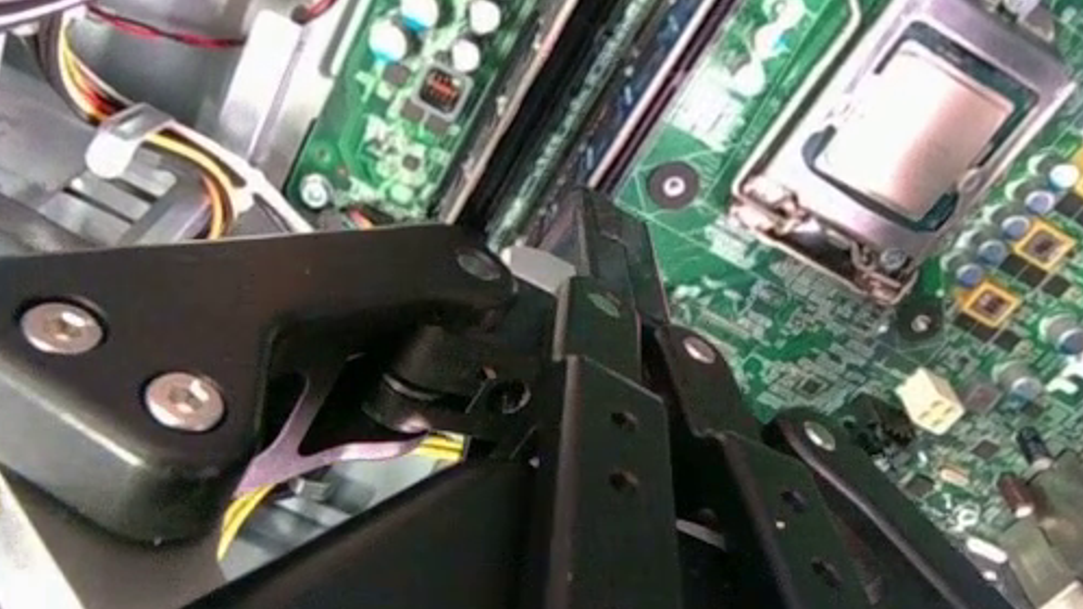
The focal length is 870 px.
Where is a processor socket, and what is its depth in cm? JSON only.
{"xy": [873, 166], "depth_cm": 19.4}
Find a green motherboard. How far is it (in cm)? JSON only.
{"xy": [468, 9], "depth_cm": 17.5}
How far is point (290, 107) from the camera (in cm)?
20.7
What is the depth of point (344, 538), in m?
0.074
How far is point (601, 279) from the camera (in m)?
0.141
